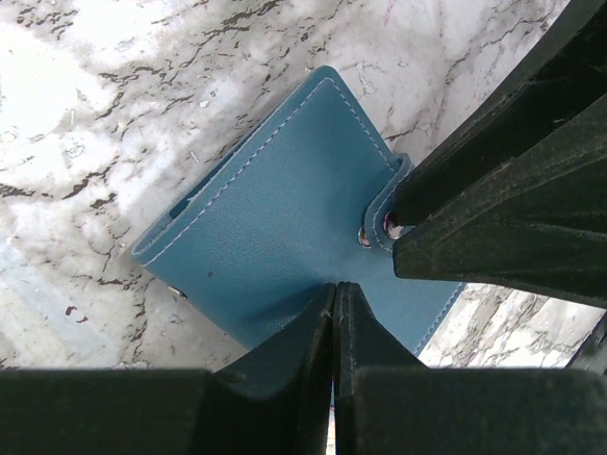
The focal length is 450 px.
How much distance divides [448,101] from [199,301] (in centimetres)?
12.8

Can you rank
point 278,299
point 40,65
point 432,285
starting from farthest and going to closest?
point 432,285 → point 278,299 → point 40,65

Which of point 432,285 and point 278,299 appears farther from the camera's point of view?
point 432,285

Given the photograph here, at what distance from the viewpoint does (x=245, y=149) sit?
12.8 centimetres

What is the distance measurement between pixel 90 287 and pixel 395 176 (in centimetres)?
9.8

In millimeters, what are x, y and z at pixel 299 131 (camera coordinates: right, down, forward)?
(-1, -28, 134)

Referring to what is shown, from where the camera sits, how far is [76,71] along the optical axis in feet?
0.41

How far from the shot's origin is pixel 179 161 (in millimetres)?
138

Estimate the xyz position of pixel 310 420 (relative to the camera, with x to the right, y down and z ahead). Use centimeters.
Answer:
(0.1, 3.4, 7.9)

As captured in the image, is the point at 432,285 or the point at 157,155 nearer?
the point at 157,155

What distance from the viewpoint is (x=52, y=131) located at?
4.85 inches

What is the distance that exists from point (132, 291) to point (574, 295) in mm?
124

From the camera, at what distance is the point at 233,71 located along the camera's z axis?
14.2 cm

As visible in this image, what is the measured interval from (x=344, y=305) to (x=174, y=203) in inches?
2.35

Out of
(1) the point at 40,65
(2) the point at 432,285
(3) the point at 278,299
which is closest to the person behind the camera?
(1) the point at 40,65

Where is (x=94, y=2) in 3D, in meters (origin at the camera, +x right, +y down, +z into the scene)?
(-0.053, -0.058, 0.123)

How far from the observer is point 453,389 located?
32 mm

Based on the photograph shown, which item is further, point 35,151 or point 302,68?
point 302,68

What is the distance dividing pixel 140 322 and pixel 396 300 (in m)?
0.09

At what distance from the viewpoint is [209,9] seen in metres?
0.14

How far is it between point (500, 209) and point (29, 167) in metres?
0.12

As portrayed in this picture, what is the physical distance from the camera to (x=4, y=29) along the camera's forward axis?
11.6 centimetres

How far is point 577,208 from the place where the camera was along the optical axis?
0.340 ft
